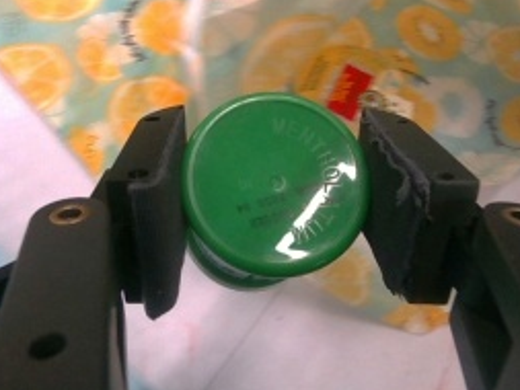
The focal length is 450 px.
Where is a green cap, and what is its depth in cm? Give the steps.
Location: (274, 187)
Opposite edges: (275, 93), (275, 280)
Apparent size = 280 − 93 = 187 px
True size ≈ 3.6 cm
Depth = focal length × true size ÷ apparent size = 450 × 3.6 ÷ 187 = 8.7 cm
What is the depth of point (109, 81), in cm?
26.1
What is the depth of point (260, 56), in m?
0.178
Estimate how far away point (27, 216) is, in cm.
23.1
